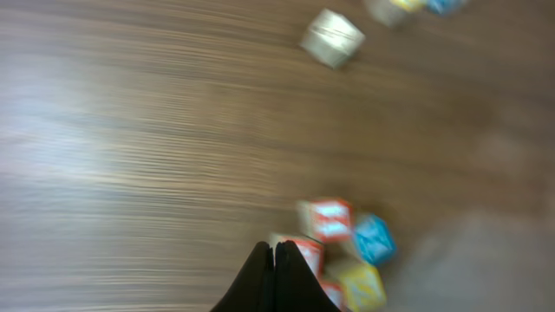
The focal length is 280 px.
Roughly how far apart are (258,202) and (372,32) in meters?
0.216

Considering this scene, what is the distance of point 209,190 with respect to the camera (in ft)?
0.778

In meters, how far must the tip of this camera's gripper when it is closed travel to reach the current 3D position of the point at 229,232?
0.149

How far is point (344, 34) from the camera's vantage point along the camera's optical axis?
25.6cm

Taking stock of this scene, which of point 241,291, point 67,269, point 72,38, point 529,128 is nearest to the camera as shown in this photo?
point 241,291

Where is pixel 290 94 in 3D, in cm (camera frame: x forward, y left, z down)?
(26.7, -1.2, -6.0)

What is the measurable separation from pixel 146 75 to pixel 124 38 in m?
0.039

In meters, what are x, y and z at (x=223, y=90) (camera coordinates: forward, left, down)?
(0.254, 0.049, -0.060)

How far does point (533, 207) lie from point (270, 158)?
303 mm

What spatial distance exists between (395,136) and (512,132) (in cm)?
15.4

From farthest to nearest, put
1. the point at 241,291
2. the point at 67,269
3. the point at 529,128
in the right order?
the point at 529,128
the point at 67,269
the point at 241,291

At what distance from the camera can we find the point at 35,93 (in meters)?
0.220

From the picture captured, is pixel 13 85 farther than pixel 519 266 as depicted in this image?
No

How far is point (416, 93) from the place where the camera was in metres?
0.300

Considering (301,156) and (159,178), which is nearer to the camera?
(159,178)

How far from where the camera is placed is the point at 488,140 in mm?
312

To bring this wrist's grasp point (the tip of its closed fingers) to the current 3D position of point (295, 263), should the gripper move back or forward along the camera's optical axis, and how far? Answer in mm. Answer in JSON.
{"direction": "back", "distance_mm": 21}

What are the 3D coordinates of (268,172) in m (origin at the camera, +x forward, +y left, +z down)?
(0.251, 0.009, 0.014)

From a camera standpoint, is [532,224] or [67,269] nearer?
[67,269]

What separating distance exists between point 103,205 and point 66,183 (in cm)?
3.3

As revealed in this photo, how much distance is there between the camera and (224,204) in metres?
0.238

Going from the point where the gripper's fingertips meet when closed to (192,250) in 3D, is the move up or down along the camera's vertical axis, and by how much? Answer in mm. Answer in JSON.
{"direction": "down", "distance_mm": 42}

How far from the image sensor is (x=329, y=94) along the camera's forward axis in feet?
0.907

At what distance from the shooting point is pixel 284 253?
0.082 meters

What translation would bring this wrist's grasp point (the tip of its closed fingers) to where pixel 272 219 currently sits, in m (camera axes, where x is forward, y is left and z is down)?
(0.150, 0.004, 0.021)

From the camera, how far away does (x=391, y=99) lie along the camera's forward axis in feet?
0.957

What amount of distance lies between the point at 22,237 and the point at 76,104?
0.107 metres
